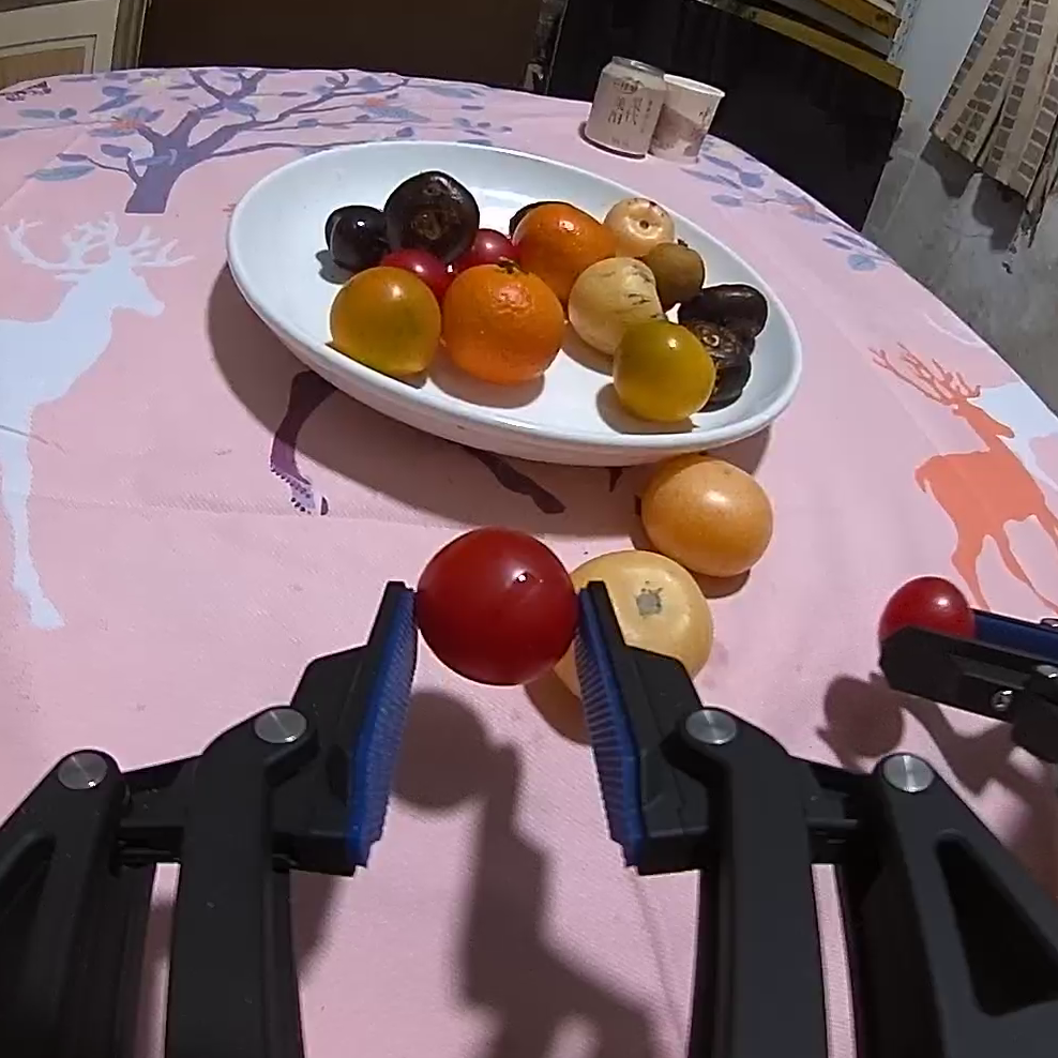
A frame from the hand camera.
Q: How wide does the hand have to open to take the red cherry tomato seen at column 494, row 603?
A: The red cherry tomato seen at column 494, row 603: about 29 mm.
Q: Please determine how far apart the white oval plate seen at column 535, row 428 and the red cherry tomato seen at column 494, row 603 are.
A: About 81 mm apart.
